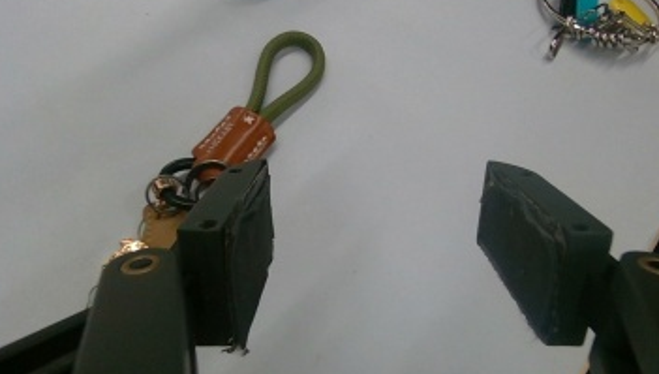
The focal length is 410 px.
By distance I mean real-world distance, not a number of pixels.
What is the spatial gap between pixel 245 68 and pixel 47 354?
0.578 ft

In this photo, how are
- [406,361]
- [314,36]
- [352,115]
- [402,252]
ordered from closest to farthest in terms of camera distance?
[406,361], [402,252], [352,115], [314,36]

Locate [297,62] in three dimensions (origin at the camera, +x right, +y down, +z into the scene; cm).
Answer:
(-1.7, -6.8, 22.6)

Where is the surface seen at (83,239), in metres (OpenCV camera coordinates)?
(-0.098, 0.021, 0.168)

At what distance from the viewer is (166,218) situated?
0.561ft

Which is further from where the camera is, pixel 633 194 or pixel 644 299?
pixel 633 194

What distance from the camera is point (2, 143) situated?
0.595 feet

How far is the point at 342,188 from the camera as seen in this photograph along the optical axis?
0.641 ft

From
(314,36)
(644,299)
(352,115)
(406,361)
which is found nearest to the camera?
(644,299)

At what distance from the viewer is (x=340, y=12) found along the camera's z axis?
249 mm

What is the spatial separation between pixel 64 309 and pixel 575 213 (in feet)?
0.562

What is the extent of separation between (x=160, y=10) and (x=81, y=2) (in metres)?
0.039

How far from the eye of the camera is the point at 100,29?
217 millimetres

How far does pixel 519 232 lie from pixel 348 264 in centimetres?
9.8

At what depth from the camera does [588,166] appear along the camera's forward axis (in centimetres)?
22.6

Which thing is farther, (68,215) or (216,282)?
(68,215)

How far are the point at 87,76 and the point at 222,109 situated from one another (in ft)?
0.215

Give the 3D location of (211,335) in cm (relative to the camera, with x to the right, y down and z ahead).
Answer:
(-2.3, 2.9, 8.1)

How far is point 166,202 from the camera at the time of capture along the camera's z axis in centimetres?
17.0

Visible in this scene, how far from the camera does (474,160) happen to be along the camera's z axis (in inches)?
8.44

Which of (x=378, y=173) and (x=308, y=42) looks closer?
(x=378, y=173)

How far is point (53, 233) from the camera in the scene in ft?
0.548

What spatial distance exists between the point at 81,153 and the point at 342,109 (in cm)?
12.3
